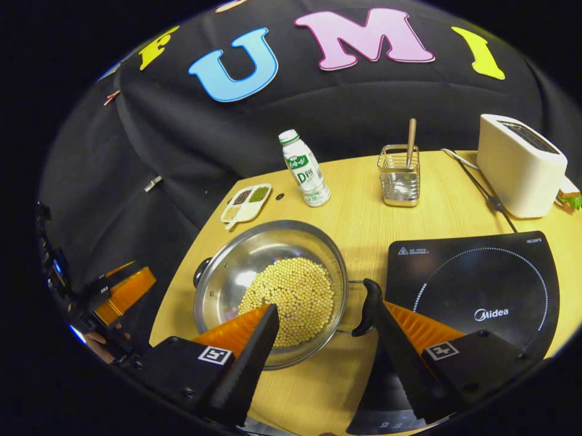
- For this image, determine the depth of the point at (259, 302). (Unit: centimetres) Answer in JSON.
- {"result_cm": 30.2}
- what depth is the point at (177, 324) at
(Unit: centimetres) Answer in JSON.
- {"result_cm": 37.0}
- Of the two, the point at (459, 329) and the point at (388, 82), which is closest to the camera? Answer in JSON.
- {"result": "point at (459, 329)"}
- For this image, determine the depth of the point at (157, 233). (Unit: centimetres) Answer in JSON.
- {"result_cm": 87.1}
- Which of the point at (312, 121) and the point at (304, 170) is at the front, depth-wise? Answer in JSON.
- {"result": "point at (304, 170)"}
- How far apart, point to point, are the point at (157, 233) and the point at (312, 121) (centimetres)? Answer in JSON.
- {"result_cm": 96.3}
